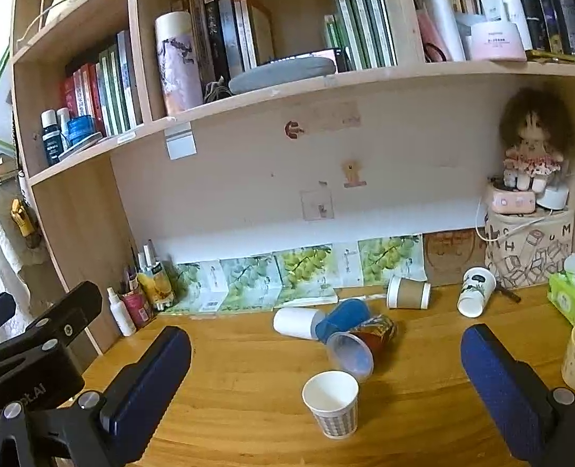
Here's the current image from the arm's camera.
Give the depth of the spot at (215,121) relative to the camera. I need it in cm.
around 71.5 cm

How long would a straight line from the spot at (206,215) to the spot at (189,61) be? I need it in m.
around 0.435 m

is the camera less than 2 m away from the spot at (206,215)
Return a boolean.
true

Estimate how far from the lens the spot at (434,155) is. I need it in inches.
around 25.2 in

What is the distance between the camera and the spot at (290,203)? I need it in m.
around 0.750 m

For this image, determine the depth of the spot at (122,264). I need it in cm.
around 81.2 cm

